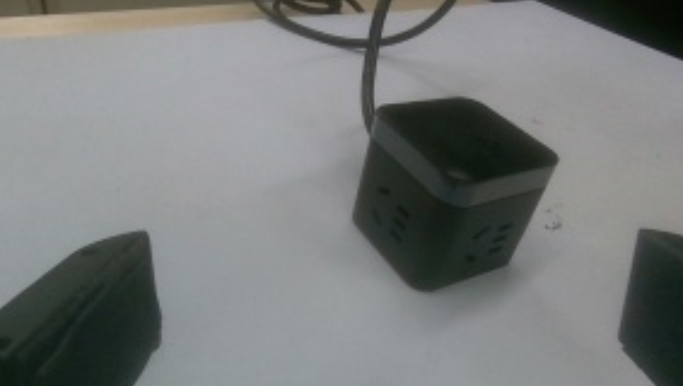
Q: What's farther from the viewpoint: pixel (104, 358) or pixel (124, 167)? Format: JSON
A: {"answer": "pixel (124, 167)"}
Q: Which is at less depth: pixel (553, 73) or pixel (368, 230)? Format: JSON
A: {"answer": "pixel (368, 230)"}
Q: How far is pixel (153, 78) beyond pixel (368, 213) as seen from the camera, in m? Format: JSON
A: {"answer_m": 0.097}
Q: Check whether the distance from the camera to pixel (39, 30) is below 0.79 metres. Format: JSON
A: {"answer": true}
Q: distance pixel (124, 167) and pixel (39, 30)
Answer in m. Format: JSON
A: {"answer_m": 0.238}
